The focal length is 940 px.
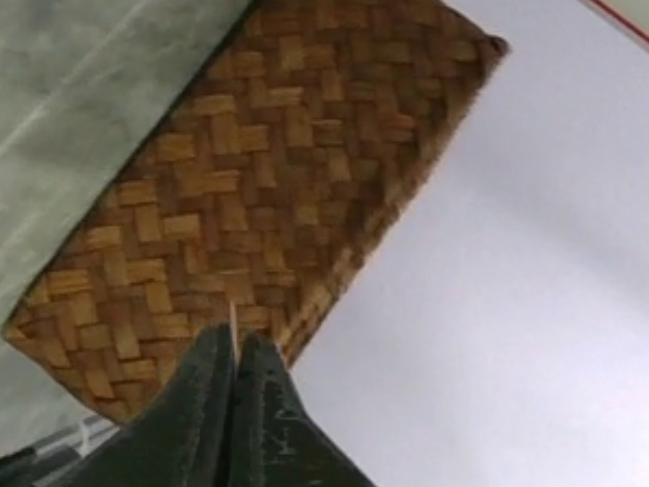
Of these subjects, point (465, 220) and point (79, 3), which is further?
point (465, 220)

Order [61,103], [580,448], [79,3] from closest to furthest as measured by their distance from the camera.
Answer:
1. [79,3]
2. [61,103]
3. [580,448]

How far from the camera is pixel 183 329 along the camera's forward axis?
0.31 m

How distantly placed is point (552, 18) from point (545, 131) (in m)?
0.09

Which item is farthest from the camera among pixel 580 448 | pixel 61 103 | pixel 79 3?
pixel 580 448

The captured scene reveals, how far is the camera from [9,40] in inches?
7.75

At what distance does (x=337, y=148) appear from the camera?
316 millimetres

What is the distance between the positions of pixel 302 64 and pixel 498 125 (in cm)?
45.5

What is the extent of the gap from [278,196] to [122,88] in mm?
68

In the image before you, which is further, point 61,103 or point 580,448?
point 580,448

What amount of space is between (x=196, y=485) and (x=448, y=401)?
0.67 metres

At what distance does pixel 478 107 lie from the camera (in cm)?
75.0

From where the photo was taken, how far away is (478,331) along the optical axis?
74.0 centimetres

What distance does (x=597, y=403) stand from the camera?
732mm

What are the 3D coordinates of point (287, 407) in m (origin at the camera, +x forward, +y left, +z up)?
(0.109, 0.004, -0.019)

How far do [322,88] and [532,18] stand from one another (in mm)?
482

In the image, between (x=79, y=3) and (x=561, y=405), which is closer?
(x=79, y=3)

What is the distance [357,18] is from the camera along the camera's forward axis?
32.0 centimetres

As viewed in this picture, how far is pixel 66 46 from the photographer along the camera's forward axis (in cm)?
22.2

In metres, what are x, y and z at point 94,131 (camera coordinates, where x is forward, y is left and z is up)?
(0.272, 0.068, 0.033)

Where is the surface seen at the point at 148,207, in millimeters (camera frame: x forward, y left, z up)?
(312, 59, 12)

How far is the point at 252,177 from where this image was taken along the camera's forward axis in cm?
31.4

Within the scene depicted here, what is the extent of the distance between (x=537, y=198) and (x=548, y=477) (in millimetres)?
215
